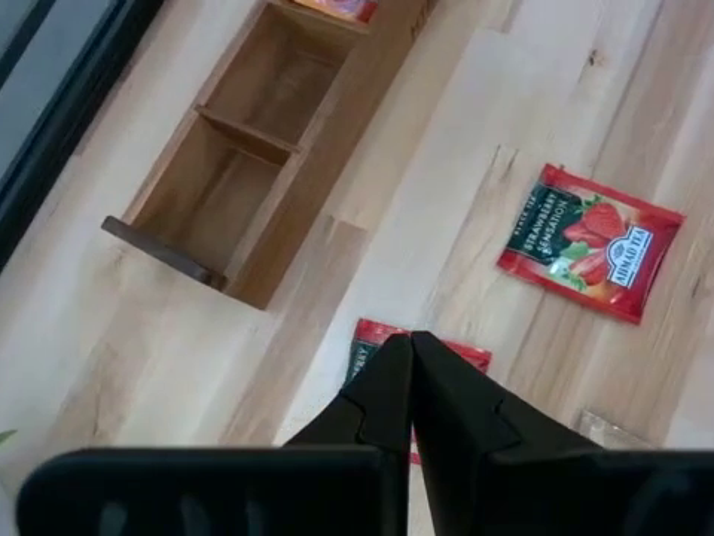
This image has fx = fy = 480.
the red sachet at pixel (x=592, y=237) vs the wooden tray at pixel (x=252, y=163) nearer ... red sachet
